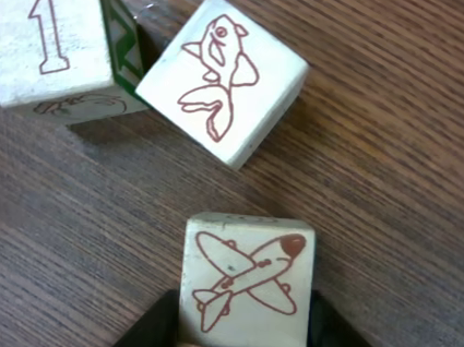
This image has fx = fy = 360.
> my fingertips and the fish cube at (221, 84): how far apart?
~6 centimetres
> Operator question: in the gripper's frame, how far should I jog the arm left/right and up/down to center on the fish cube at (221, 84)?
left: 1 centimetre / up: 6 centimetres
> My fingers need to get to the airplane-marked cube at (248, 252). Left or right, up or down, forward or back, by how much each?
right: 0 centimetres / up: 2 centimetres / back: 0 centimetres
